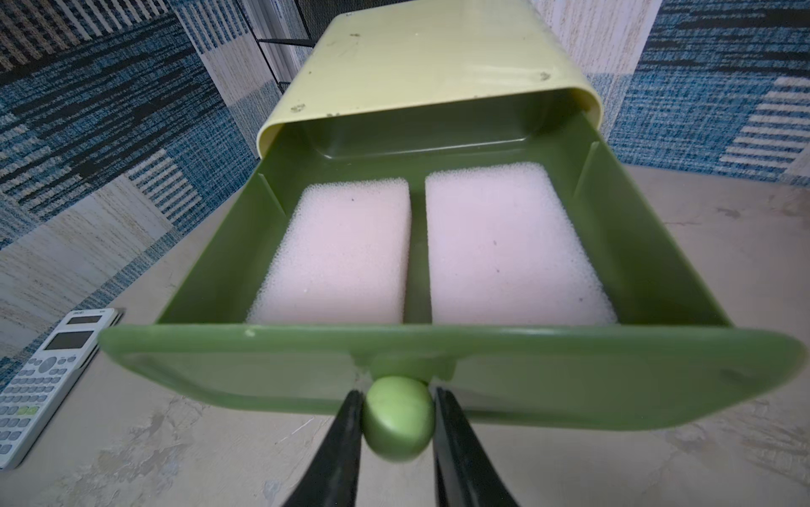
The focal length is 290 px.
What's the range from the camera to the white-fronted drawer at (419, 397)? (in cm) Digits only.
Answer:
not in frame
